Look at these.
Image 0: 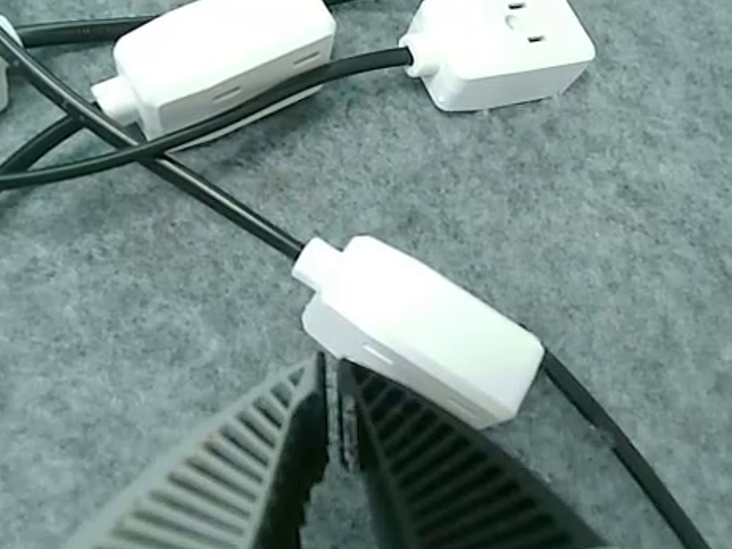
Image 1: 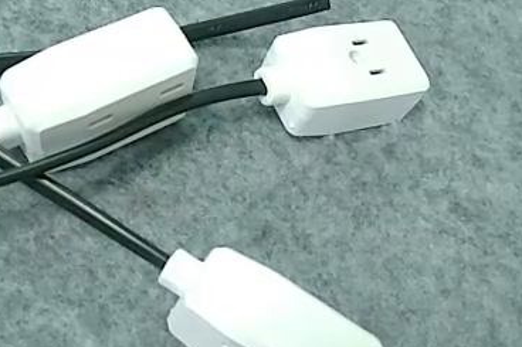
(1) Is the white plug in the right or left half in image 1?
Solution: right
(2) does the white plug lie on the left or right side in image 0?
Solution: right
